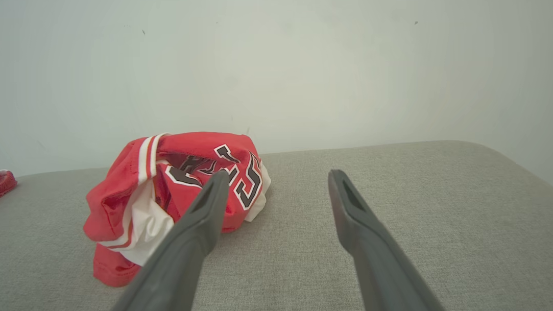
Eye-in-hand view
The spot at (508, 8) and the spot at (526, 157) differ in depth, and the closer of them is the spot at (508, 8).
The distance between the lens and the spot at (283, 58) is 56 cm.
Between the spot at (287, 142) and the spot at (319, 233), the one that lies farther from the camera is the spot at (287, 142).
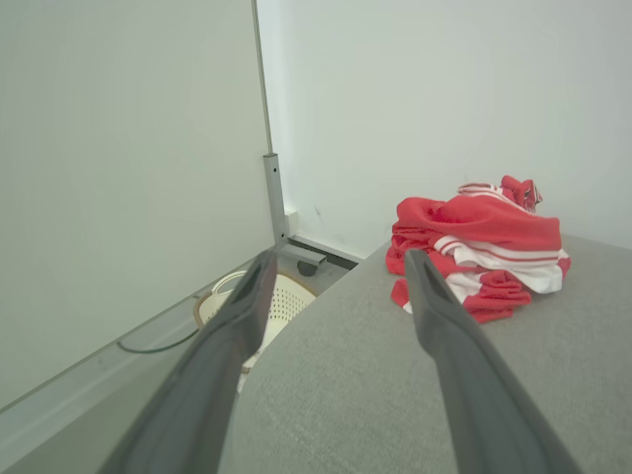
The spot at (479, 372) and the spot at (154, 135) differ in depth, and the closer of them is the spot at (479, 372).
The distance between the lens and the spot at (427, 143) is 76 cm.
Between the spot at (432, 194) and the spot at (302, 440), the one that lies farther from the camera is the spot at (432, 194).
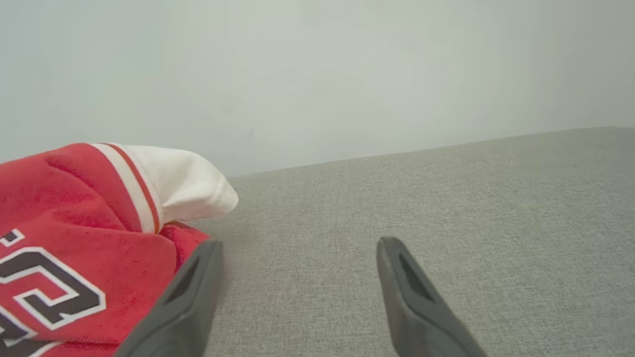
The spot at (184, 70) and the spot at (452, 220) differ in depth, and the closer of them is the spot at (452, 220).
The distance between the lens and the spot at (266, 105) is 56 cm.
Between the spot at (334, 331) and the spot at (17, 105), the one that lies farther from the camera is the spot at (17, 105).
